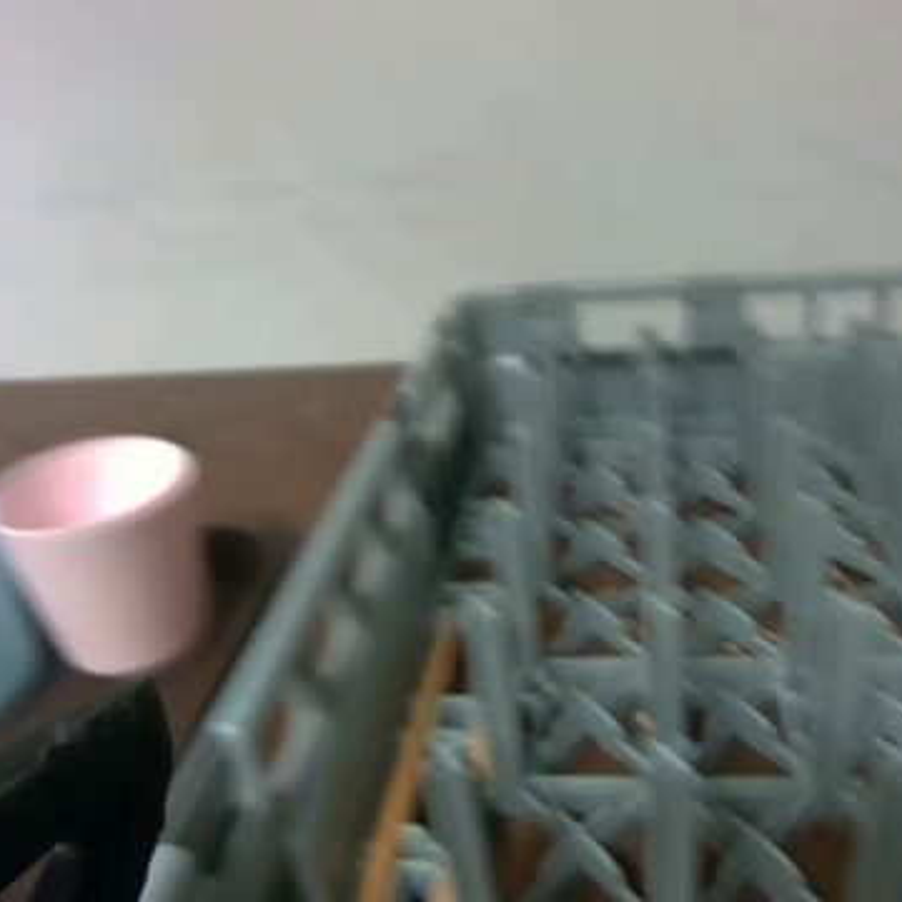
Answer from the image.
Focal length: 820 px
Judging from the image, the pale pink cup is about 102 mm long.
The camera sees the pale pink cup at a depth of 311 mm.
